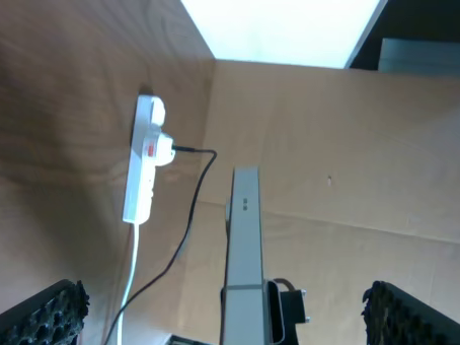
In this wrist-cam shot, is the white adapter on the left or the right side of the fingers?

left

